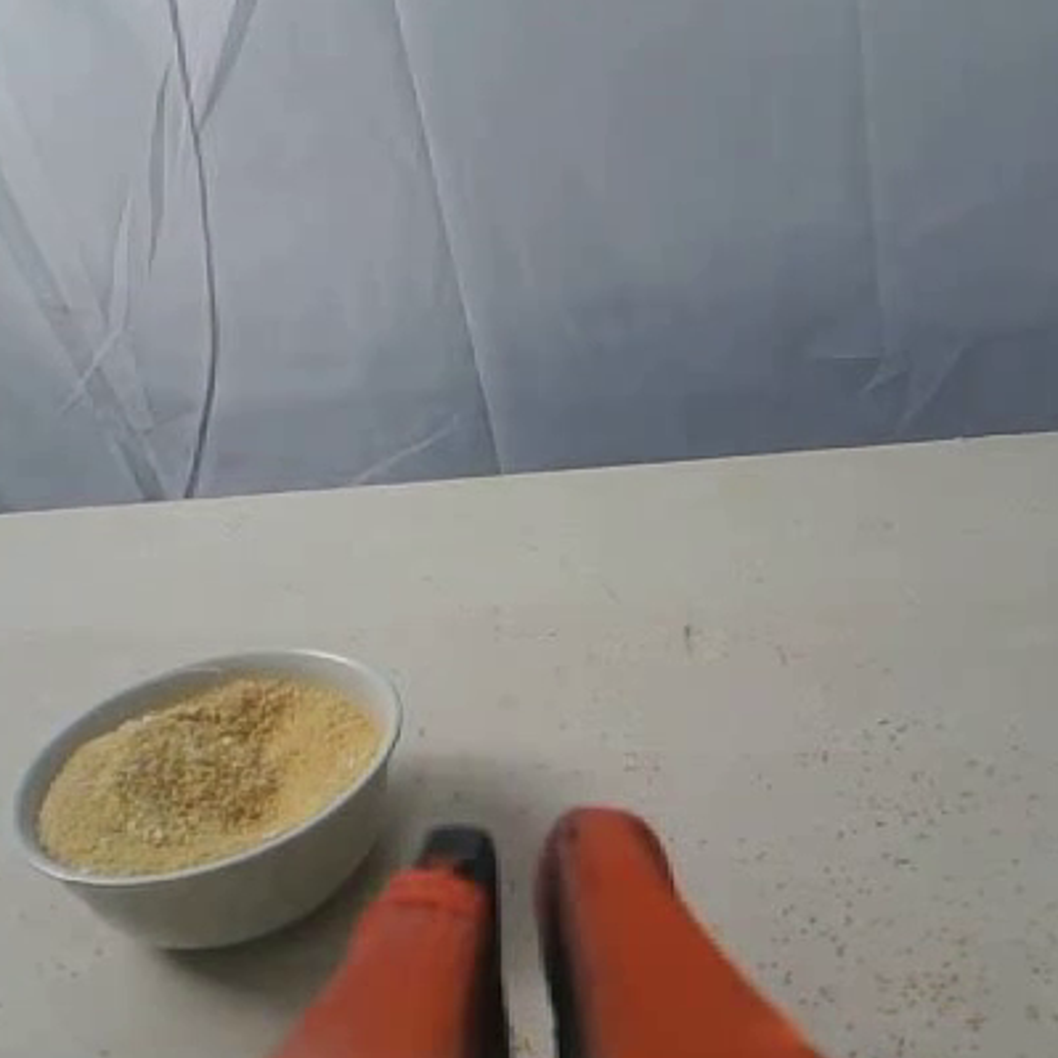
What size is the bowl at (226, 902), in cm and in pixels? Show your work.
Real size ≈ 11.0 cm
Opposite edges: (34, 863), (394, 744)
Size in pixels = √((394 − 34)² + (863 − 744)²) = 379 px
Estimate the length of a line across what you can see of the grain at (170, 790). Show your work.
Real size ≈ 10.9 cm
Opposite edges: (41, 840), (368, 716)
Size in pixels = √((368 − 41)² + (840 − 716)²) = 350 px
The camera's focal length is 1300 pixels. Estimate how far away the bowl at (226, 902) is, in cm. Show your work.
Distance from the camera = focal length × real size / size in pixels = 1300 × 11.0 / 379 = 37.7 cm
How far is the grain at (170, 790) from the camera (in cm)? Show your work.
Distance from the camera = focal length × real size / size in pixels = 1300 × 10.9 / 350 = 40.5 cm
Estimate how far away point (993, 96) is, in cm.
68.3
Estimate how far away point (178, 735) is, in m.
0.451
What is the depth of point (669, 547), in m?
0.614
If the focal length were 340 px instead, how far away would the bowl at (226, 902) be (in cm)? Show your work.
Distance from the camera = focal length × real size / size in pixels = 340 × 11.0 / 379 = 9.9 cm
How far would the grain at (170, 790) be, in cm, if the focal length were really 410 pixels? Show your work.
Distance from the camera = focal length × real size / size in pixels = 410 × 10.9 / 350 = 12.8 cm
